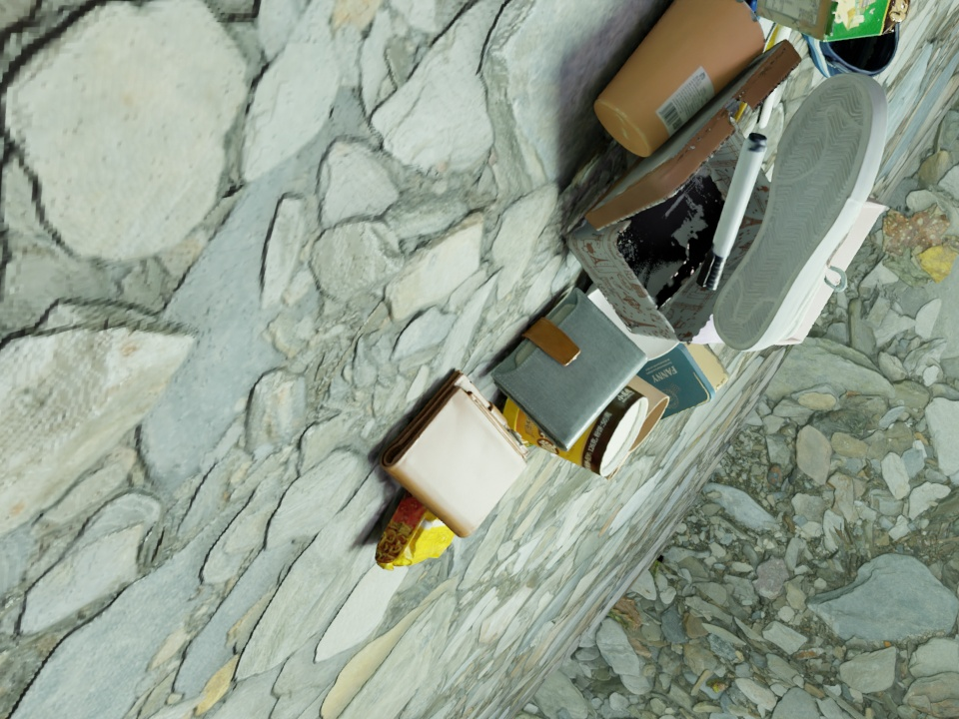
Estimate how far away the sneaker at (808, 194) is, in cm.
75.8
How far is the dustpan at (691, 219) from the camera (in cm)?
103.0
